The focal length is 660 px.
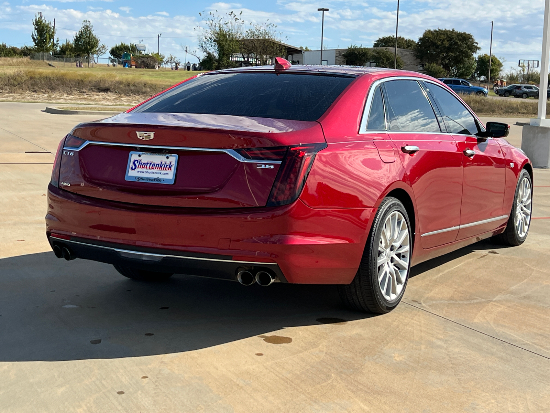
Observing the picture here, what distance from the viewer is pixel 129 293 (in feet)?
14.9

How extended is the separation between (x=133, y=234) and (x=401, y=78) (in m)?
2.29

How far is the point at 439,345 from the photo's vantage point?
3.66 meters

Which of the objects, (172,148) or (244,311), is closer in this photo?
(172,148)

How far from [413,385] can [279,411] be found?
696 mm

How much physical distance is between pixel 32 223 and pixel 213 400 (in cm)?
434

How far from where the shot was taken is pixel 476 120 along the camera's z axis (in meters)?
5.61

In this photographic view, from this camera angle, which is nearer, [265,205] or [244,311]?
[265,205]

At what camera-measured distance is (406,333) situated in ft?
12.6

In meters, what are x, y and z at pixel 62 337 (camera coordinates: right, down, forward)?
(-1.16, 0.71, 3.63)

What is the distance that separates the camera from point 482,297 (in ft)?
15.2

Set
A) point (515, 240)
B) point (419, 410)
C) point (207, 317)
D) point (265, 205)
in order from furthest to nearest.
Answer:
point (515, 240)
point (207, 317)
point (265, 205)
point (419, 410)

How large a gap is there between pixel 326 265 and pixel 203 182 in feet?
2.68

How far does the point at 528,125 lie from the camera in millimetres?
14641

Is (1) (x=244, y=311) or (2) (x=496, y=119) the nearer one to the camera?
(1) (x=244, y=311)

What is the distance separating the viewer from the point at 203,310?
13.7 feet

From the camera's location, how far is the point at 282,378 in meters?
3.15

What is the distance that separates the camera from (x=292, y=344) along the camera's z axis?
362 centimetres

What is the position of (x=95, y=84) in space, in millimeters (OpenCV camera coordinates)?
(-11680, -7962, 43219)

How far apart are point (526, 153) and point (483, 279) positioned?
991cm

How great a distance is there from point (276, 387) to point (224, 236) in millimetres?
842

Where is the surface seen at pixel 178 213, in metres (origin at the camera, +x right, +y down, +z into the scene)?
(-0.51, 0.04, 3.50)

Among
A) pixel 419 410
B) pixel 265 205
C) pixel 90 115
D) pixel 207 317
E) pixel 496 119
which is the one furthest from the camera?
pixel 496 119
